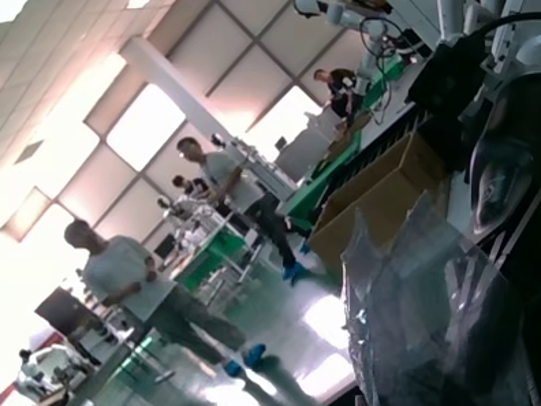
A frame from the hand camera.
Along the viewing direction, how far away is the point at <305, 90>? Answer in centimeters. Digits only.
763
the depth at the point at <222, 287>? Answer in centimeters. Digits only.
679
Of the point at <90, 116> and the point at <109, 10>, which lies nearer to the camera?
point at <109, 10>
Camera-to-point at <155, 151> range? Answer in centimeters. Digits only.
792
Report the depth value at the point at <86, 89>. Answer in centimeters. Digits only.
786
